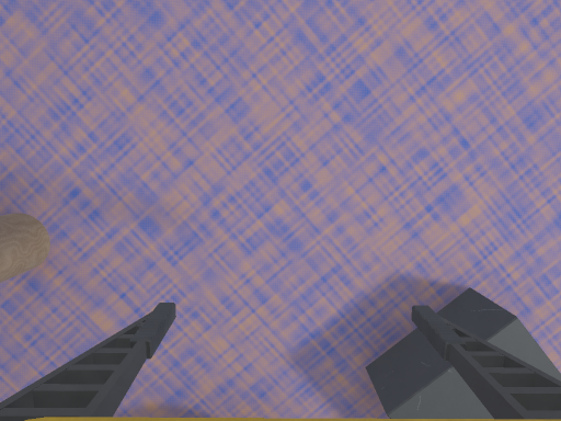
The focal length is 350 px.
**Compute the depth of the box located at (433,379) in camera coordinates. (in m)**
0.231 m

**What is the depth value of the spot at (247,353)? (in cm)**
28.5 cm

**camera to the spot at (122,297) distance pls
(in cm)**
27.8 cm

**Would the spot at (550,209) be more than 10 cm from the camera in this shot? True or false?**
true

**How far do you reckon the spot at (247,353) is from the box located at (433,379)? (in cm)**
13.9 cm

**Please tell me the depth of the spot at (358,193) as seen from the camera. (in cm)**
27.0 cm

